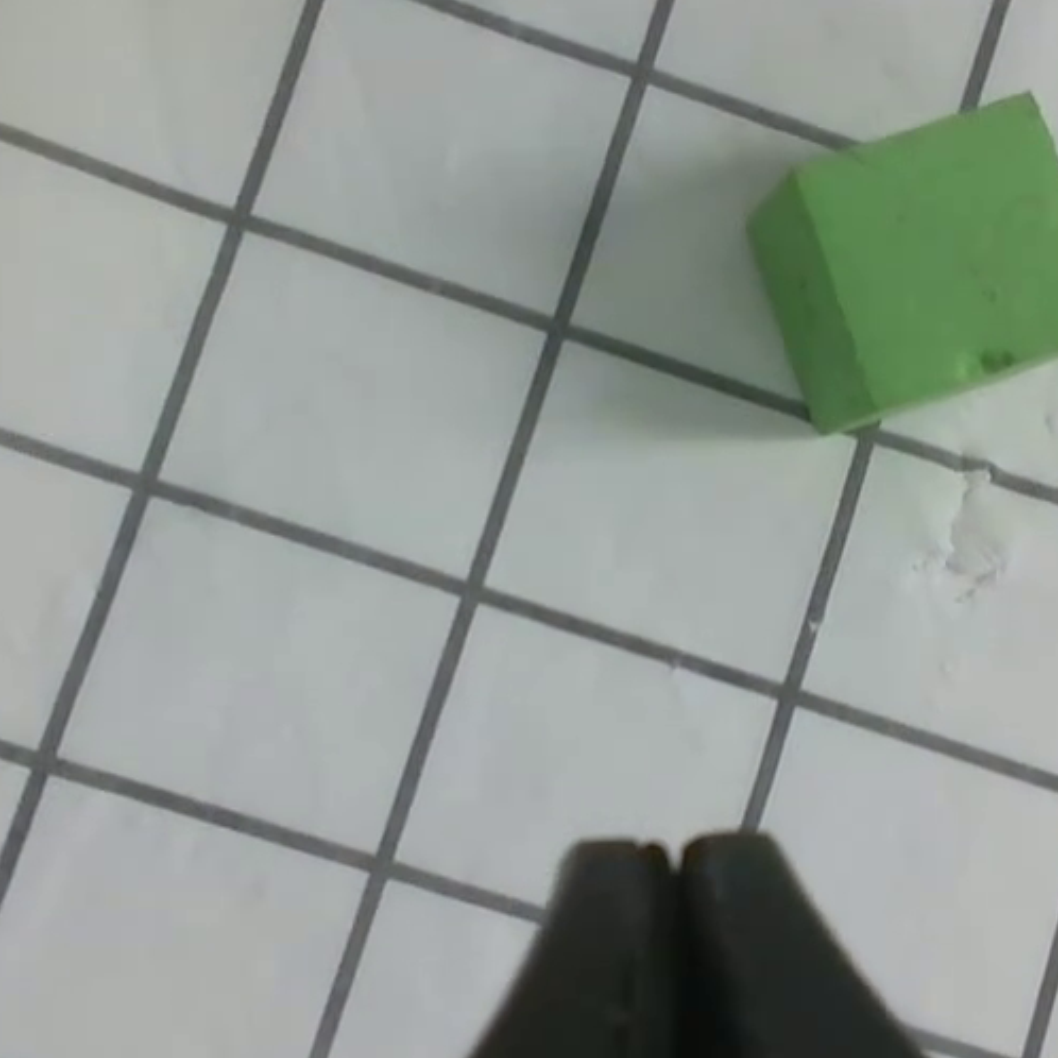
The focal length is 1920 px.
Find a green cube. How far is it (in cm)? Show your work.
Location: (927, 262)
Edges: (883, 138), (971, 390)
Size in the image = √((971 - 883)² + (390 - 138)²) = 267 px
Actual size ≈ 3.5 cm
Distance = focal length × actual size / size in the image = 1920 × 3.5 / 267 = 25.2 cm
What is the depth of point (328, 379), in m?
0.28
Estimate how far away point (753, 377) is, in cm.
28.6
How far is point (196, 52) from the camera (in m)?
0.28
